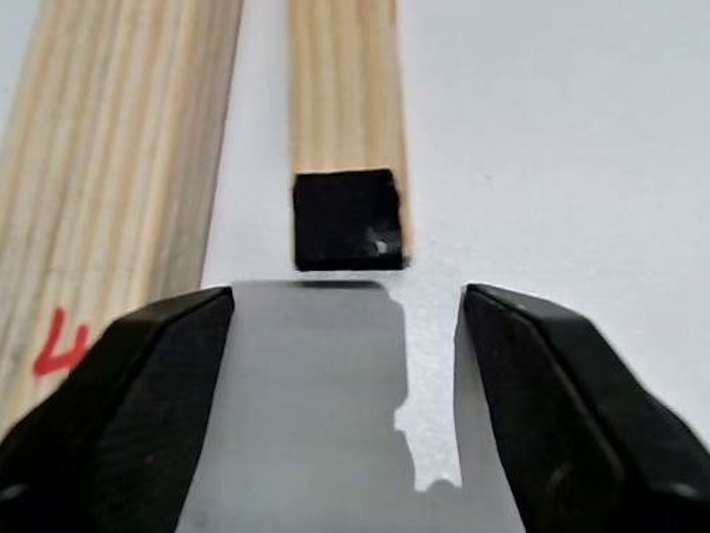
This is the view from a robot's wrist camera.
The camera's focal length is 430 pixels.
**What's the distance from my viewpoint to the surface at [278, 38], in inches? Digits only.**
4

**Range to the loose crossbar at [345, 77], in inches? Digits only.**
4

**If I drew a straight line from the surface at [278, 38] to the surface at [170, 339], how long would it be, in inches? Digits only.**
3

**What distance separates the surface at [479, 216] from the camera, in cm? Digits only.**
10

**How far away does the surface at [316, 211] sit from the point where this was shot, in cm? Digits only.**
9

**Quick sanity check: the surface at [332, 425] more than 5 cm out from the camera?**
Yep.

